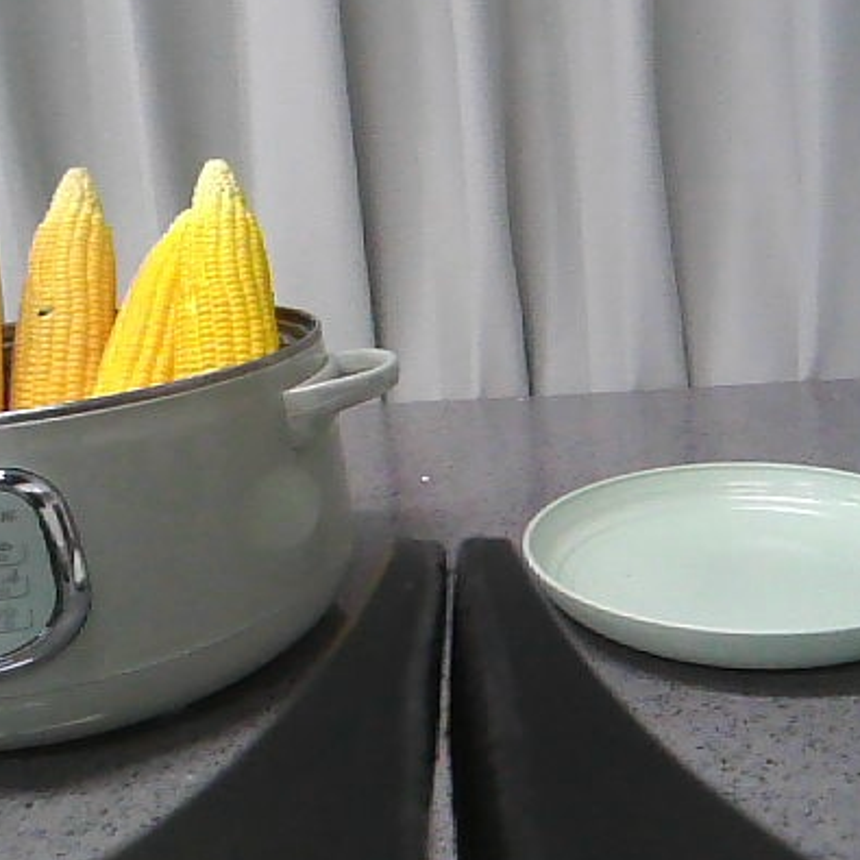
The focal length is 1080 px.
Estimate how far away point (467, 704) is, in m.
0.095
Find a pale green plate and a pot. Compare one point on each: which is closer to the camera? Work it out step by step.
Pale green plate: pixel (774, 567), depth ≈ 49.9 cm
Pot: pixel (29, 578), depth ≈ 36.5 cm
Depths: 36.5 < 49.9
Closer to the camera: pot
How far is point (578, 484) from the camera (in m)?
0.658
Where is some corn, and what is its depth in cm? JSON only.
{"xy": [68, 295], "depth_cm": 53.5}
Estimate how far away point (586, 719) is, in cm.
8.1
